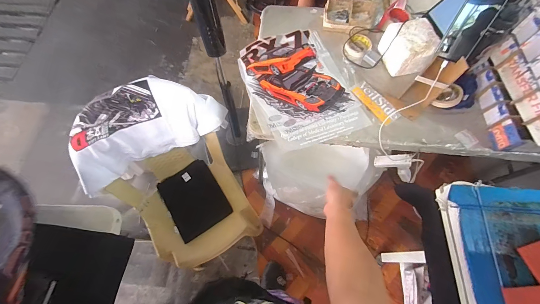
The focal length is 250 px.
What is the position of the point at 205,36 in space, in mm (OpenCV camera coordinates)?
(-212, -384, 814)

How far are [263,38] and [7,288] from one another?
3.177 ft

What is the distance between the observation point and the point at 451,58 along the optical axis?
26.59 inches

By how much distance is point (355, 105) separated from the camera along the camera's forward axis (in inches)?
32.66

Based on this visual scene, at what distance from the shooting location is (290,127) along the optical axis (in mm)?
788

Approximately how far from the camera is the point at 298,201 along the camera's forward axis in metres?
0.97

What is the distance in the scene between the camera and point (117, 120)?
0.79 meters

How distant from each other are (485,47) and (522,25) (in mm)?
137

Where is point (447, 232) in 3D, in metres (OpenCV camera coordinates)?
(0.382, 0.174, 0.530)

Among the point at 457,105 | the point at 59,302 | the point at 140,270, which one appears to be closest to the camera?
the point at 59,302

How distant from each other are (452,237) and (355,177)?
1.371ft

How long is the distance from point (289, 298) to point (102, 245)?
20.71 inches

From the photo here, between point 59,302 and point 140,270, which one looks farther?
point 140,270

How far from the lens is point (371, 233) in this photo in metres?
1.40

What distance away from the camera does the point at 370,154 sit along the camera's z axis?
93.0cm

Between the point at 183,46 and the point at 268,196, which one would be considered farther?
the point at 183,46

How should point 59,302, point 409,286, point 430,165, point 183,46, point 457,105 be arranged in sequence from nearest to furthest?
point 59,302, point 457,105, point 409,286, point 430,165, point 183,46

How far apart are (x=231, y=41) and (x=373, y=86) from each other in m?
1.62

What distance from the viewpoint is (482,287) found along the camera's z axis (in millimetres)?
449

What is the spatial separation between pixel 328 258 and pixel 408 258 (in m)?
0.87

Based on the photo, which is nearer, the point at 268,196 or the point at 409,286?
the point at 409,286

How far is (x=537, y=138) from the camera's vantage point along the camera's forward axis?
0.69 m

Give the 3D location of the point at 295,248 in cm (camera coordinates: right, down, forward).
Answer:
(14.4, 54.4, 138.0)
